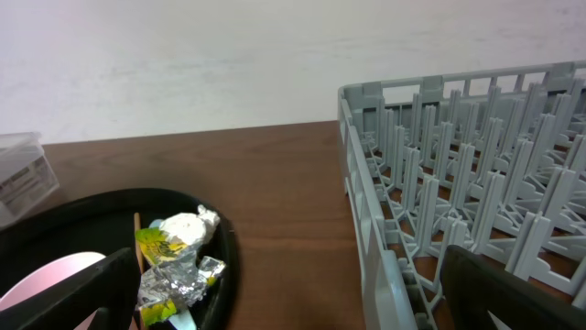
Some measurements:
fingertips—the pink cup distance? Measure in centimeters. A rough figure will do.
22 cm

